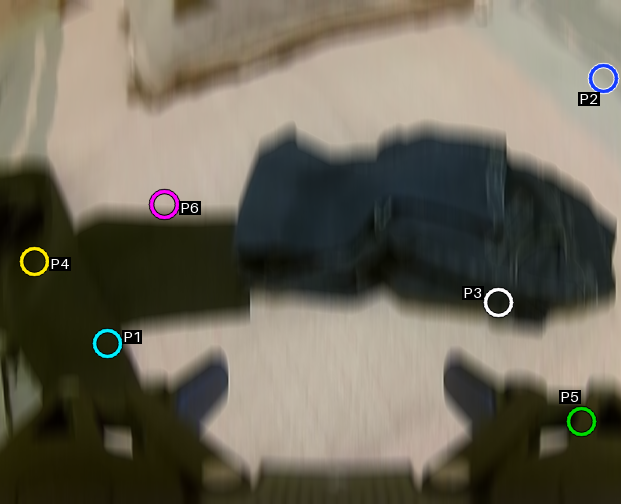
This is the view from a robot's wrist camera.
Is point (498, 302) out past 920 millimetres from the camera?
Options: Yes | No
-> No
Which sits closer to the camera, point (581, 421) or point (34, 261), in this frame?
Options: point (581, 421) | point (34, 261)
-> point (581, 421)
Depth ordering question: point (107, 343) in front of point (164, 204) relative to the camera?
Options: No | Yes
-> Yes
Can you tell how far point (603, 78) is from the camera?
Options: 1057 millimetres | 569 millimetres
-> 569 millimetres
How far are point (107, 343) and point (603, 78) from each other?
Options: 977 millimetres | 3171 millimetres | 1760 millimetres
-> 977 millimetres
